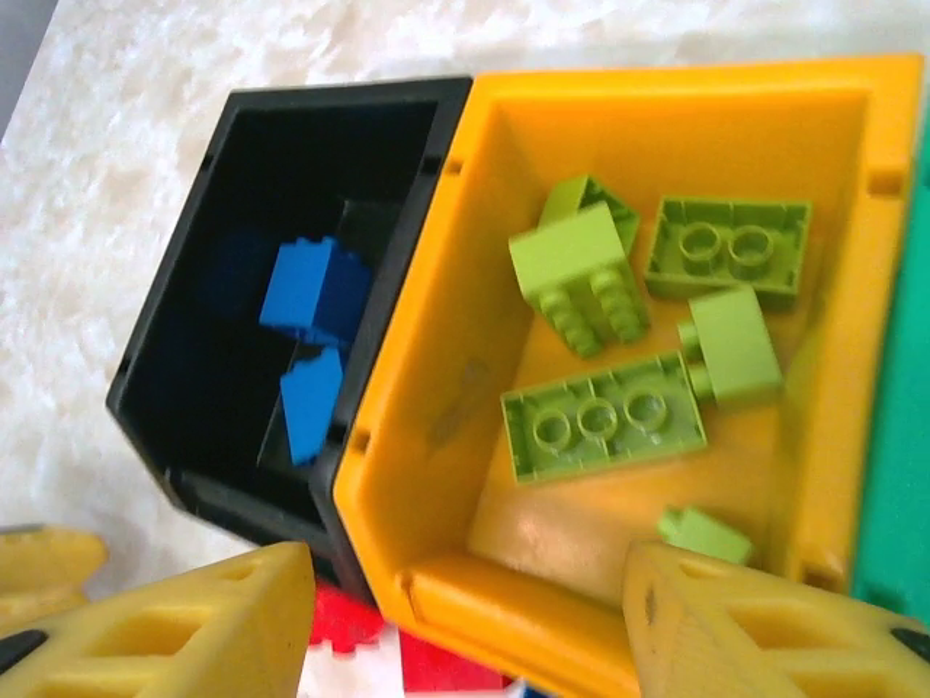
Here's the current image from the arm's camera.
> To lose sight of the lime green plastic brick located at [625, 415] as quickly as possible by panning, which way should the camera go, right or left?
left
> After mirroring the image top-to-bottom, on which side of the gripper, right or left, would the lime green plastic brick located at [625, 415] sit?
right
